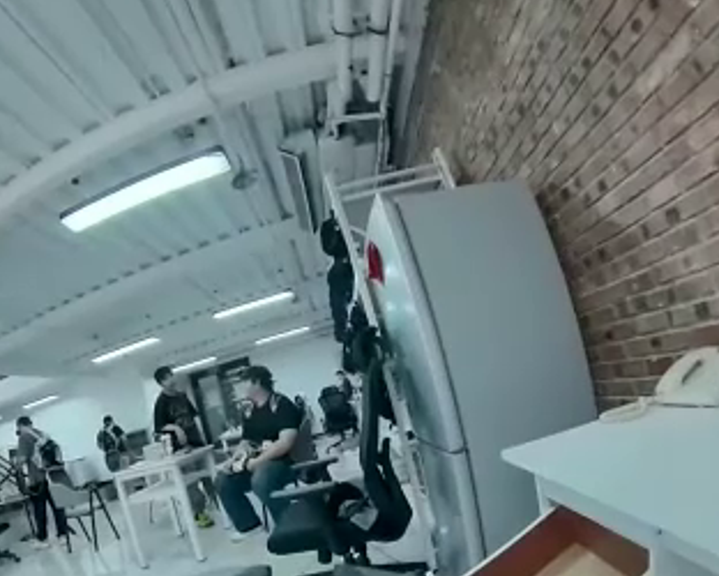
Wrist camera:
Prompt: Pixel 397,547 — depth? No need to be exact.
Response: approximately 1.5 m

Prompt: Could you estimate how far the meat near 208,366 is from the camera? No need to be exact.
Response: This photo doesn't show any meat.

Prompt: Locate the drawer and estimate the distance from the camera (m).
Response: 572,570, 0.5 m

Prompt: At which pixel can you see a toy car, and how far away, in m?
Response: I don't see a toy car.

